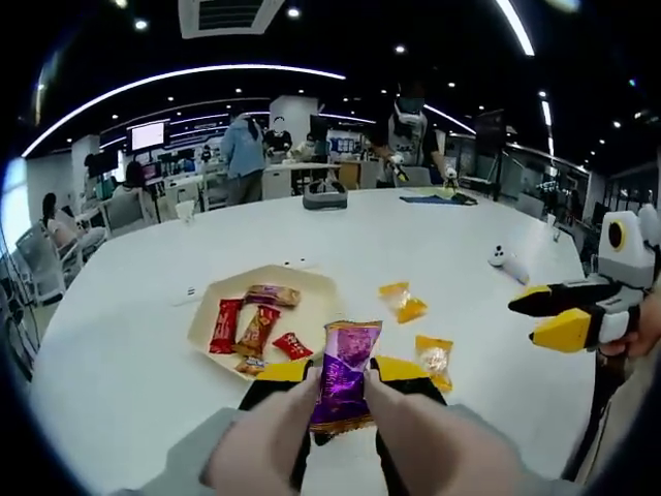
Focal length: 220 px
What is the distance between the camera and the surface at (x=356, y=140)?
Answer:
5215 millimetres
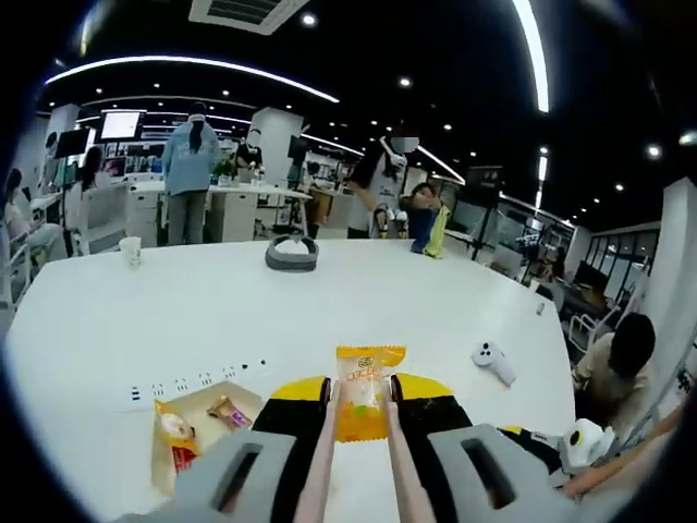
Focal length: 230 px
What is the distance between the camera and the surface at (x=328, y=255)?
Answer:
899 millimetres
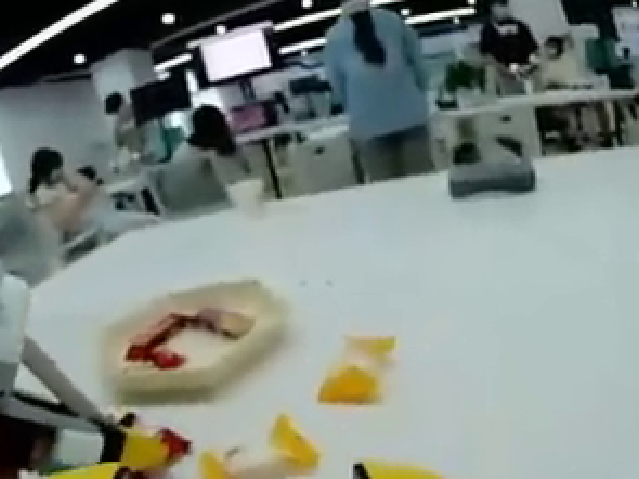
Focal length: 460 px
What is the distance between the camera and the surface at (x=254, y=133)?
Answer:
2915 millimetres
